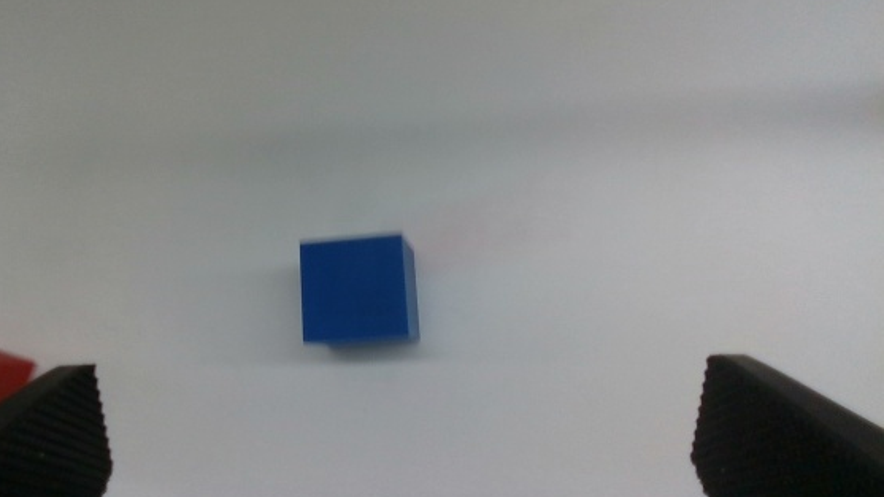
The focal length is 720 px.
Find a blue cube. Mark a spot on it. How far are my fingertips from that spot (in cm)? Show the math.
Where the fingertips would meet: at (415, 410), depth ≈ 11.9 cm
Blue cube: at (361, 307), depth ≈ 33.4 cm
Forward = object depth − fingertip depth = 33.4 − 11.9 = 21.5 cm
Right of the fingertips ≈ -1.3 cm
Down from the fingertips ≈ 0.9 cm
Straight-line distance = √(forward² + right² + down²) = √(21.5² + (-1.3)² + 0.9²) = 21.6 cm
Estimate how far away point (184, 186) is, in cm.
41.3
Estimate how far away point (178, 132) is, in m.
0.42
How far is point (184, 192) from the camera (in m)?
0.41
